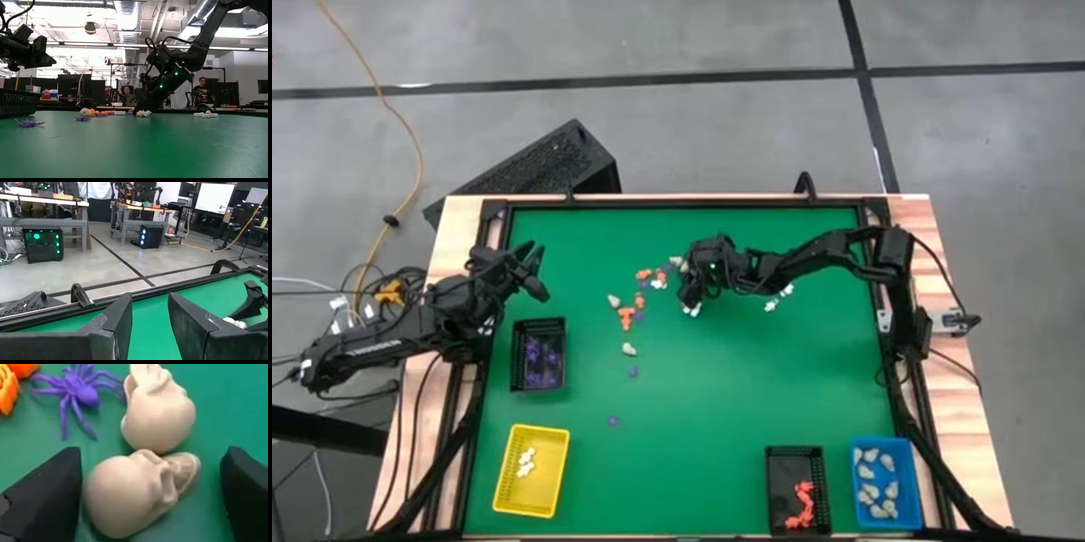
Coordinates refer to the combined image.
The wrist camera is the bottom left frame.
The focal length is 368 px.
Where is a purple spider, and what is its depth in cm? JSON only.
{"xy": [79, 390], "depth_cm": 11.7}
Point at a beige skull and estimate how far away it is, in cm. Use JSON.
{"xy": [135, 488], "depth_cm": 9.0}
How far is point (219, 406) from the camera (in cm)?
12.0
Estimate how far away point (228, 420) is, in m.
0.118
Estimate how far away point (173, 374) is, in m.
0.126
